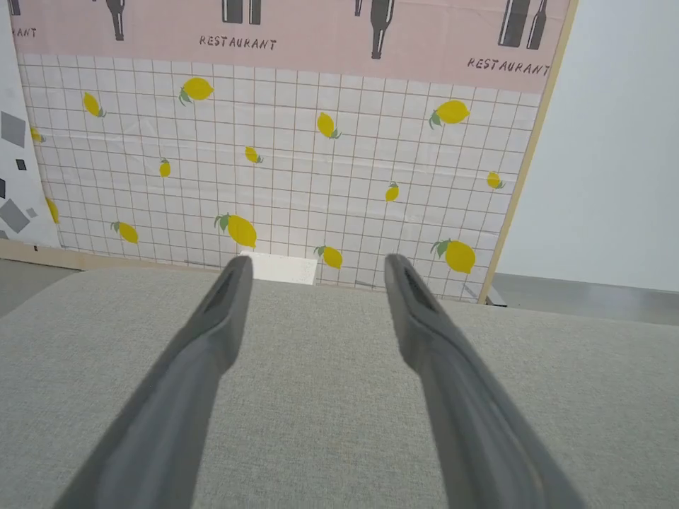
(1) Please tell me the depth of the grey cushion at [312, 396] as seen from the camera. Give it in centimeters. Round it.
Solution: about 28 cm
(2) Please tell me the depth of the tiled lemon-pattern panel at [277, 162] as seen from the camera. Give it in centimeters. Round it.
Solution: about 83 cm
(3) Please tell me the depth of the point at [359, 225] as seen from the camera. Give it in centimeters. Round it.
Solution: about 90 cm
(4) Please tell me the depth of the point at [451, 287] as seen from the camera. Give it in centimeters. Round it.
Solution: about 97 cm
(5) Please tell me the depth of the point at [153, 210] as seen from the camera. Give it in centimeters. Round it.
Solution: about 89 cm
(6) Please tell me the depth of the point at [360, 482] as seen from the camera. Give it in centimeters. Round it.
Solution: about 22 cm
